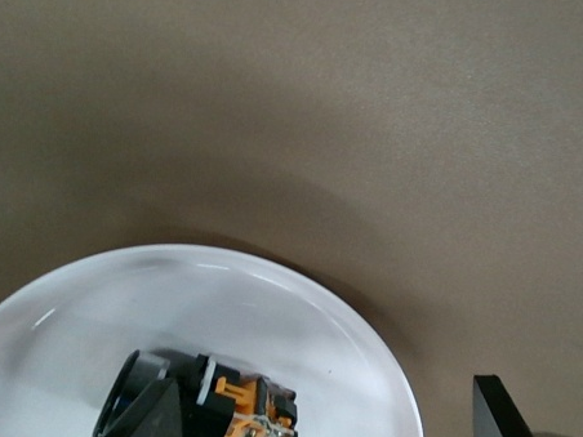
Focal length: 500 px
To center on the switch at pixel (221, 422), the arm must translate left.
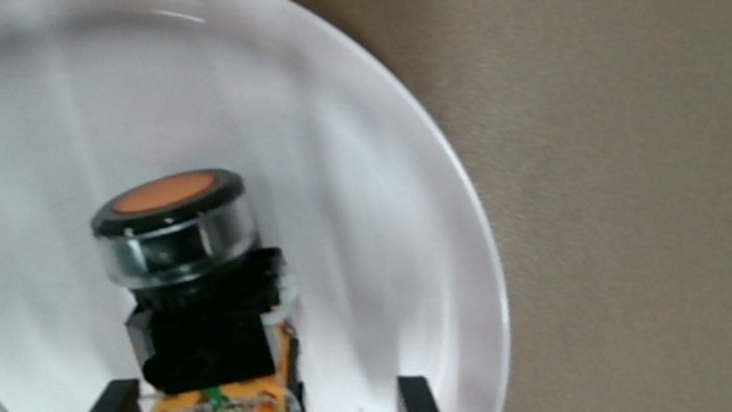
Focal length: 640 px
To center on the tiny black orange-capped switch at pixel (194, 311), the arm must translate left.
